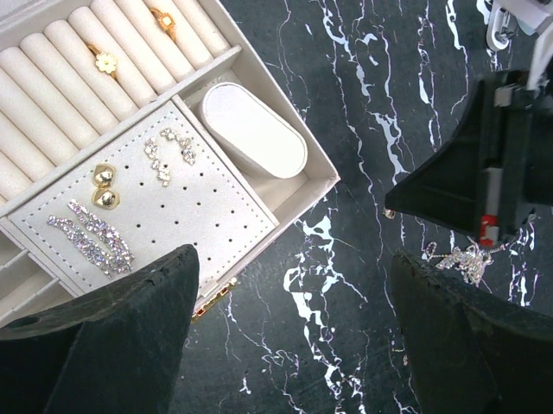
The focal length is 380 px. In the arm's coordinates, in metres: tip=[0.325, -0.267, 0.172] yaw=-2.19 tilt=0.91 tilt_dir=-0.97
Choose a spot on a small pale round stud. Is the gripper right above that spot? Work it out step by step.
Small pale round stud: pixel (105, 198)
Going straight down, the gripper lands at: (238, 234)
Offset right in the picture ≈ -0.072 m
Offset up in the picture ≈ 0.021 m
Picture right, in the arm's axes = (cos(yaw), sin(yaw)) = (cos(-2.19), sin(-2.19)) = (-0.580, -0.814)
Picture up, in the arm's axes = (-sin(yaw), cos(yaw)) = (0.814, -0.580)
Move = offset right × picture right + offset up × picture up = -0.072 × (-0.580, -0.814) + 0.021 × (0.814, -0.580) = (0.059, 0.046) m
Goal = tip + move = (0.325, -0.267) + (0.059, 0.046) = (0.384, -0.221) m
Distance to move = √(0.059² + 0.046²) = 0.075 m
Lined up (within 0.02 m)? 0.075 ≥ 0.02, so no
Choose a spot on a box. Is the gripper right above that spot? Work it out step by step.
Box: pixel (2, 282)
Going straight down, the gripper lands at: (238, 234)
Offset right in the picture ≈ -0.119 m
Offset up in the picture ≈ -0.020 m
Picture right, in the arm's axes = (cos(yaw), sin(yaw)) = (cos(-2.19), sin(-2.19)) = (-0.580, -0.814)
Picture up, in the arm's axes = (-sin(yaw), cos(yaw)) = (0.814, -0.580)
Move = offset right × picture right + offset up × picture up = -0.119 × (-0.580, -0.814) + (-0.020) × (0.814, -0.580) = (0.053, 0.108) m
Goal = tip + move = (0.325, -0.267) + (0.053, 0.108) = (0.378, -0.159) m
Distance to move = √(0.053² + 0.108²) = 0.120 m
Lined up (within 0.02 m)? 0.120 ≥ 0.02, so no
